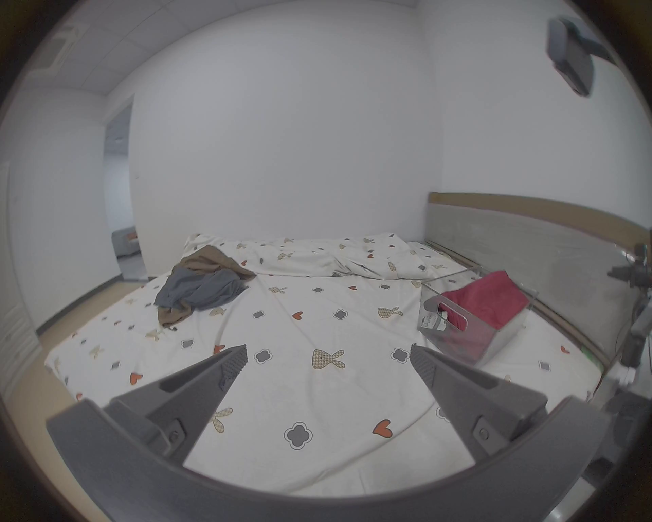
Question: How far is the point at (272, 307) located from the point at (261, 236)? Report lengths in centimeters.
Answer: Approximately 90.2 centimeters.

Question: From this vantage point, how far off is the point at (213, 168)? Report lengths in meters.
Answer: Looks like 1.190 meters.

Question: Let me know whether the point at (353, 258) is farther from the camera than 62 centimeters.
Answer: yes

